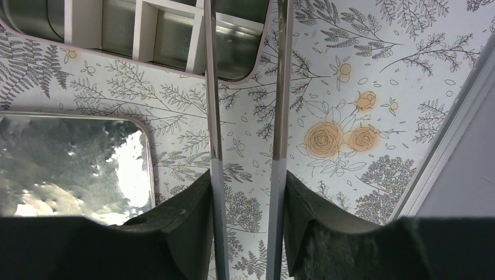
The range from the camera to the silver metal tray located at (76, 171) is 10 in.
The left-right offset of the silver metal tray located at (76, 171) with respect to the end effector is 7 in left.
